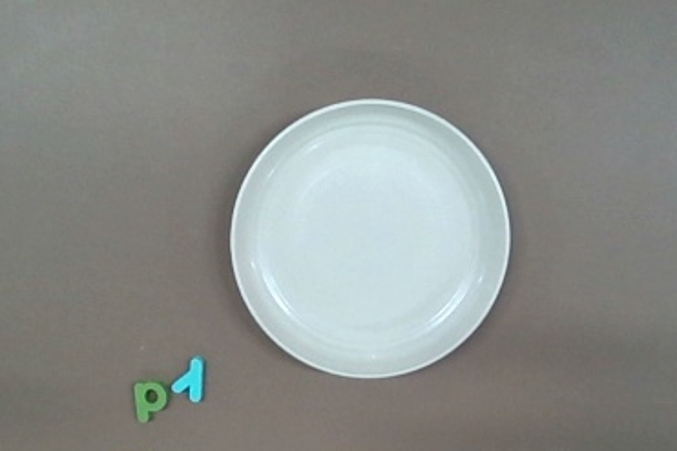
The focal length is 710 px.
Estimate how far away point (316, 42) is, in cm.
49.1
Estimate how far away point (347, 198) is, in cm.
51.3
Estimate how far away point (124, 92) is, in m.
0.497
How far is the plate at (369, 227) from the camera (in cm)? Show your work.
True size ≈ 19.7 cm
Edges: (230, 239), (508, 239)
Apparent size = 508 - 230 = 278 px
Distance from the camera = focal length * true size / apparent size = 710 * 19.7 / 278 = 50.3 cm
